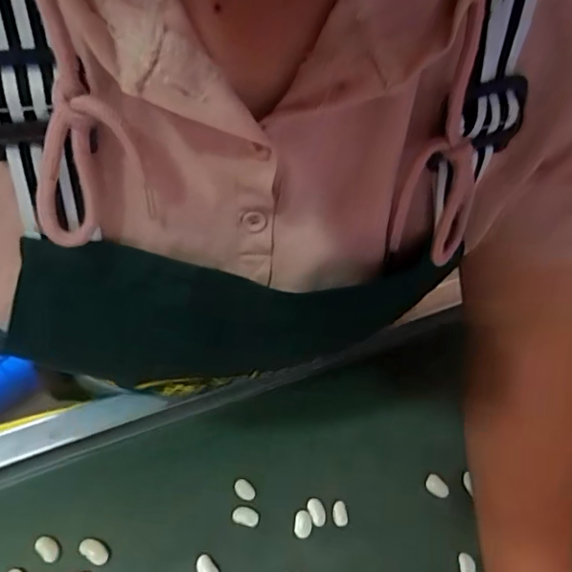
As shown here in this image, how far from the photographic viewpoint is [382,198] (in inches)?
9.67

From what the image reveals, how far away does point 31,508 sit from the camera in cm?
42.0

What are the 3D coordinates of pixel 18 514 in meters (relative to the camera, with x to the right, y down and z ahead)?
(-0.207, 0.177, 0.417)

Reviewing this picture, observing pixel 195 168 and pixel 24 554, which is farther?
pixel 24 554

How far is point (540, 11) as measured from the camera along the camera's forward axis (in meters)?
0.218

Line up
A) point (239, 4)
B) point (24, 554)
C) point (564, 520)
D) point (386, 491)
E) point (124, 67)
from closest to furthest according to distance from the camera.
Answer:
point (124, 67)
point (239, 4)
point (564, 520)
point (24, 554)
point (386, 491)

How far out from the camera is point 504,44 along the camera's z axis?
0.224m

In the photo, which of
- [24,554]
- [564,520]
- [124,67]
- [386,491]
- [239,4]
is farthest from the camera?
[386,491]

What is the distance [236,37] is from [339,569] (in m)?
0.395

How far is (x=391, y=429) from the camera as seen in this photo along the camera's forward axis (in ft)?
1.522

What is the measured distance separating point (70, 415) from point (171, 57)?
0.353 metres

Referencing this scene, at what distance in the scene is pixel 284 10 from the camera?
0.207m

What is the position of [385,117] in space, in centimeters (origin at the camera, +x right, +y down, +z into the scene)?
(4.2, -7.2, 22.8)

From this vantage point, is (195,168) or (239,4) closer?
(239,4)

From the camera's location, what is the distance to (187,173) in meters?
0.236

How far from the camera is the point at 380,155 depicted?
235 millimetres

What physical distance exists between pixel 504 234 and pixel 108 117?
0.221m

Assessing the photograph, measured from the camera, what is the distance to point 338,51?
20.4 cm

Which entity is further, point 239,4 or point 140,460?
point 140,460

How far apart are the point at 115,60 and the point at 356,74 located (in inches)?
3.42

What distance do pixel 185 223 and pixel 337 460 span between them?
0.948 ft

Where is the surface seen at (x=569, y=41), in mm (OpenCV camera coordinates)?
(117, -101, 222)
